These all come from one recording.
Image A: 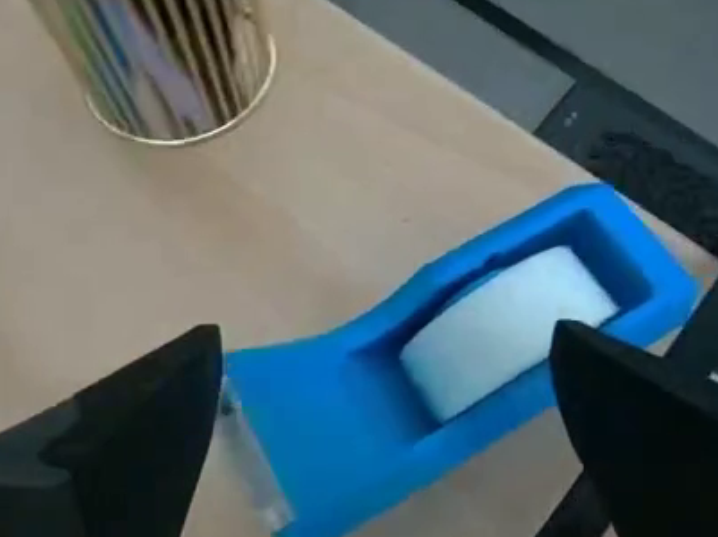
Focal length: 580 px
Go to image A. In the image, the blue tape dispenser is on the right.
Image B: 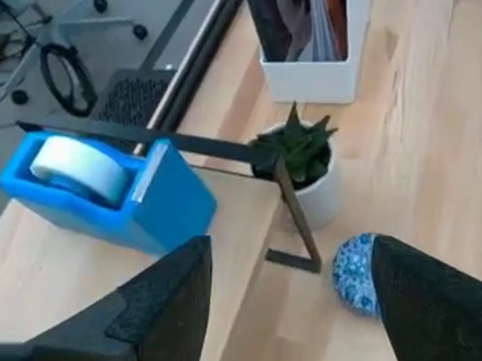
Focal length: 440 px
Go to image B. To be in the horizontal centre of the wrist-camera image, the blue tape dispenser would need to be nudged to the right.
